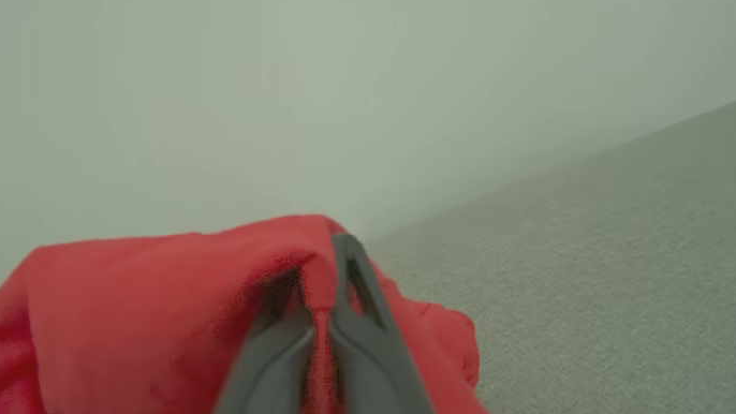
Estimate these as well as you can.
Prompt: Could you check which is nearer to the camera, point (444, 2) or point (17, 152)? Reply in plain English.
Response: Point (17, 152) is closer to the camera.

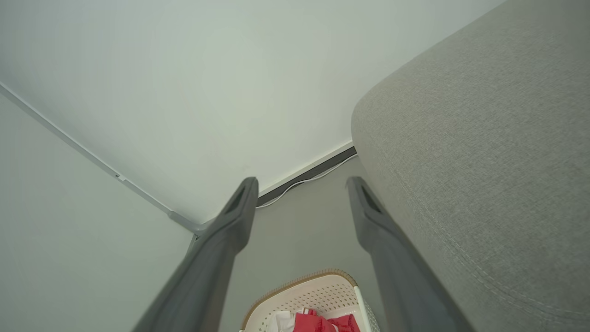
Prompt: Could you check which is nearer to the camera, point (98, 317) or point (304, 320)? Reply in plain English.
Response: Point (304, 320) is closer to the camera.

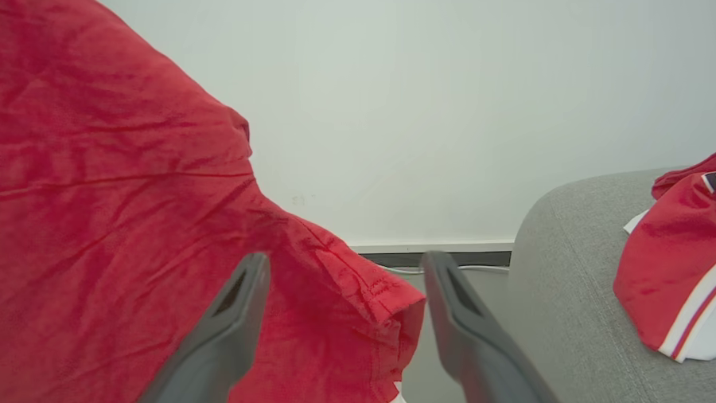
Prompt: Could you check which is nearer to the camera, point (309, 393) or point (576, 296)? Reply in plain English.
Response: Point (309, 393) is closer to the camera.

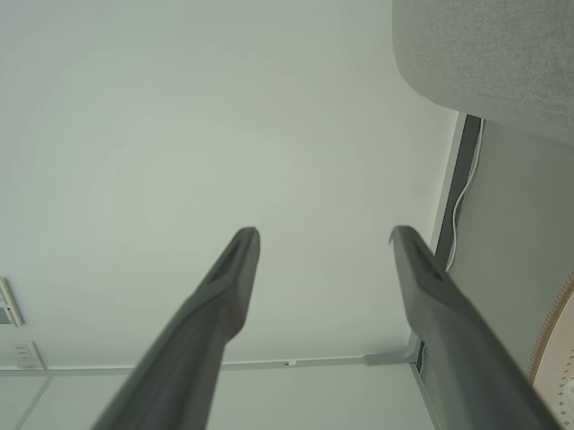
Prompt: Could you check which is nearer to the camera, point (58, 362) or point (217, 160)? Reply in plain English.
Response: Point (217, 160) is closer to the camera.

